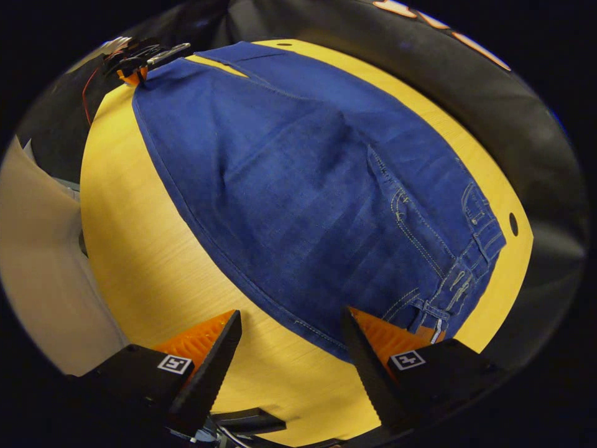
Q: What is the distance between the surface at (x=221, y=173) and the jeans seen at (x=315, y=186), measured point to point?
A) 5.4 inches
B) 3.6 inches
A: B) 3.6 inches
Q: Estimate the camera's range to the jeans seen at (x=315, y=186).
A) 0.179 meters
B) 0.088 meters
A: A) 0.179 meters
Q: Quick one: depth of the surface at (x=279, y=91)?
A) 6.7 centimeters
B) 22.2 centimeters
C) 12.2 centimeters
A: B) 22.2 centimeters
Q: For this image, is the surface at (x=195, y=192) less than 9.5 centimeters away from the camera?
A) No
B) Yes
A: A) No
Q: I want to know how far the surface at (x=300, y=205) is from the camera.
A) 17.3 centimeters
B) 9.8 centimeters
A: A) 17.3 centimeters
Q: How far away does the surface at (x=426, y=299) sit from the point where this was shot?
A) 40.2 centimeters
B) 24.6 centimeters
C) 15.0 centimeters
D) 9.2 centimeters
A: C) 15.0 centimeters
